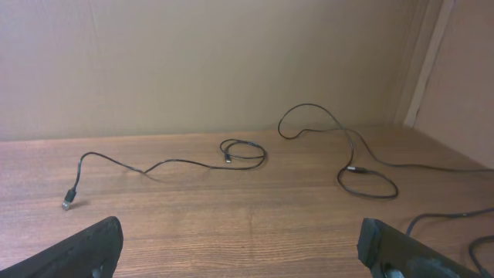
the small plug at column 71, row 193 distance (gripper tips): 394 millimeters
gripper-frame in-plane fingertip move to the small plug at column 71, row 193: left: 268 millimeters, down: 164 millimeters
